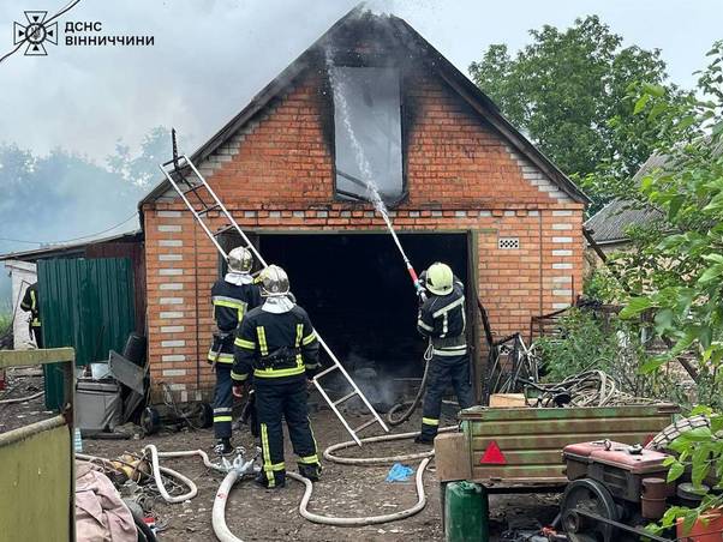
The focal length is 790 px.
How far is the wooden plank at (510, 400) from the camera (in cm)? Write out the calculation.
Edges: (488, 400), (527, 400)
True size ≈ 33.5 cm
Size in pixels = 527 - 488 = 39 px
Depth = focal length × true size / size in pixels = 790 × 33.5 / 39 = 678.6 cm
